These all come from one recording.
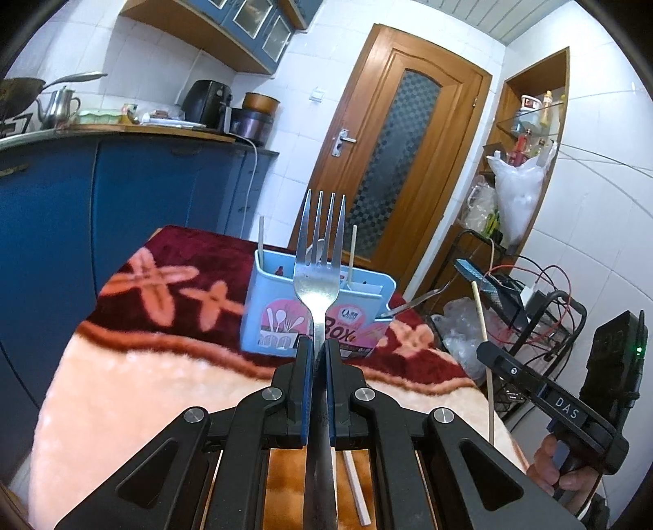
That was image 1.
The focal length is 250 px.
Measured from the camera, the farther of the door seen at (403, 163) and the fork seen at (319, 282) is the door.
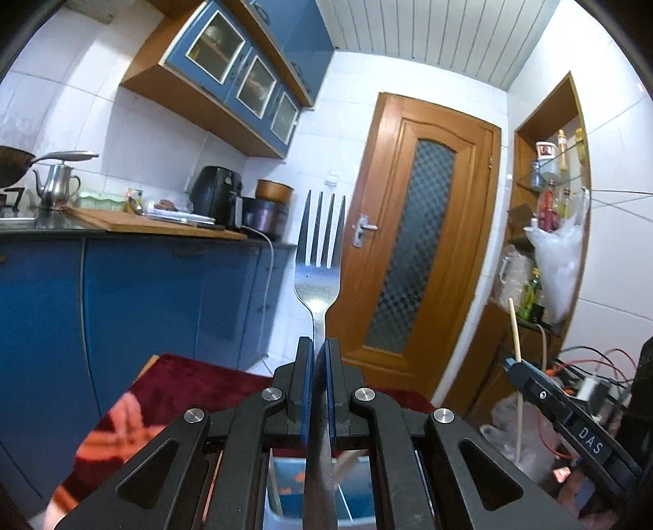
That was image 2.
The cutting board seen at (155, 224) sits 20.7 inches from the camera.
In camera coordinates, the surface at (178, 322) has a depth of 28.6 inches.
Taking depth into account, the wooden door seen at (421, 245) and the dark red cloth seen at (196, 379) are 50.6 inches apart.
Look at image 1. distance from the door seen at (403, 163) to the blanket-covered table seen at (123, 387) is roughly 61.9 inches
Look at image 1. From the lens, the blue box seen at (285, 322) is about 10.6 inches away.
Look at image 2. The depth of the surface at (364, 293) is 54.8 inches.
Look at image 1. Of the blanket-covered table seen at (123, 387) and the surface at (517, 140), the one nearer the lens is the blanket-covered table seen at (123, 387).
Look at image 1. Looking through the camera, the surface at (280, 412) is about 2.9 inches away.
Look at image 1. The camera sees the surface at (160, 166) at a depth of 23.9 inches.
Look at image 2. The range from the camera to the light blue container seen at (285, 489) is 6.4 inches.
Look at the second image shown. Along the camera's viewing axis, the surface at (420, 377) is 54.9 inches out.
